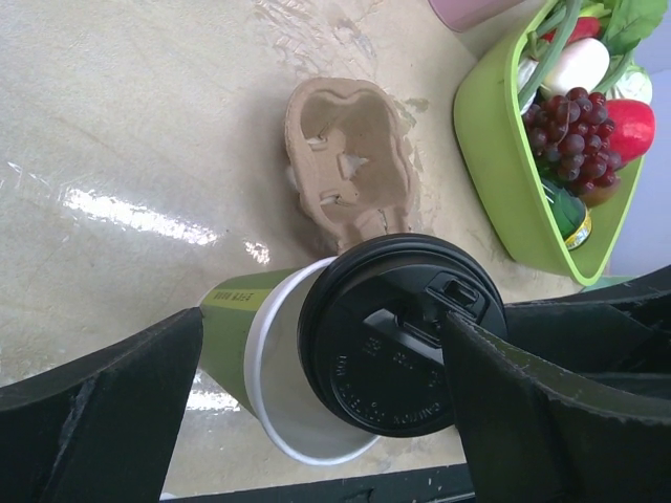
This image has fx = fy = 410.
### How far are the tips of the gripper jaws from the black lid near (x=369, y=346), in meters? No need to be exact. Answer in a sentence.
The separation between the fingertips and the black lid near (x=369, y=346) measures 0.02m.

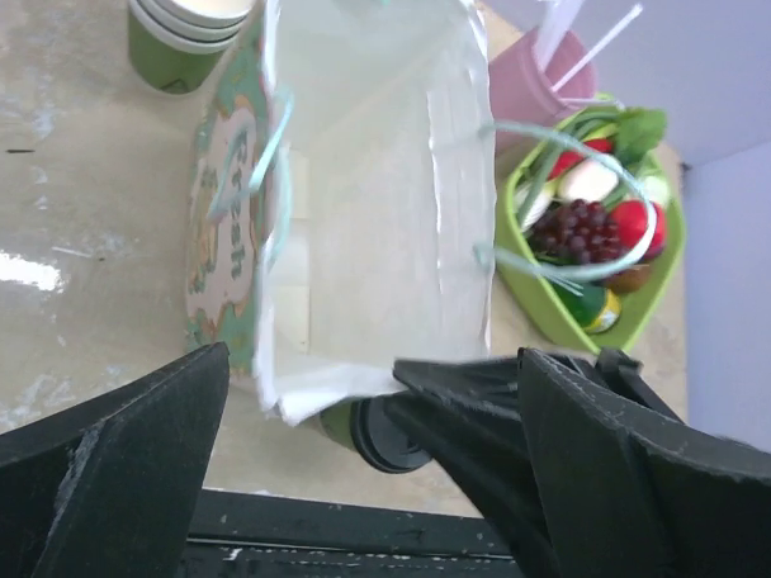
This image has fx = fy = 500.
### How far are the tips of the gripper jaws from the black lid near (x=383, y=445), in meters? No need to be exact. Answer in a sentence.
The separation between the fingertips and the black lid near (x=383, y=445) measures 0.25m.

